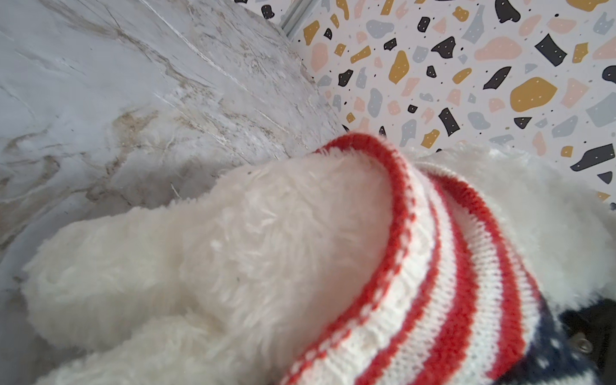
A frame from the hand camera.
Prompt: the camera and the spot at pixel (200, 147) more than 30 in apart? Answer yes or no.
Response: No.

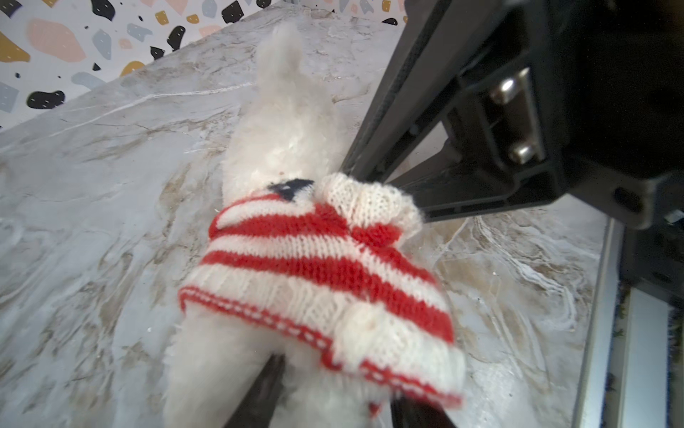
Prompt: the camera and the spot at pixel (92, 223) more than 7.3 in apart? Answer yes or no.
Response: Yes.

